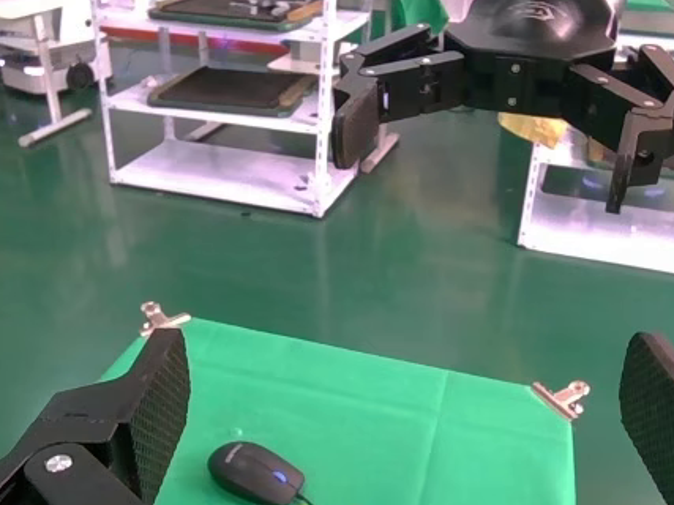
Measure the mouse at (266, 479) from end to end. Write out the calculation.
Actual size ≈ 9.5 cm
Edges: (214, 453), (297, 495)
Size in the image = √((297 − 214)² + (495 − 453)²) = 93 px
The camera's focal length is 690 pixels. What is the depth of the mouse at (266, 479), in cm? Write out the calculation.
Depth = focal length × actual size ÷ size in the image = 690 × 9.5 ÷ 93 = 70.5 cm
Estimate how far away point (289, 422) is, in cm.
78.9
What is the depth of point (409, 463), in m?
0.748
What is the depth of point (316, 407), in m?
0.811
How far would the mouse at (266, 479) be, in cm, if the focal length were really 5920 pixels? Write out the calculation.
Depth = focal length × actual size ÷ size in the image = 5920 × 9.5 ÷ 93 = 604.7 cm
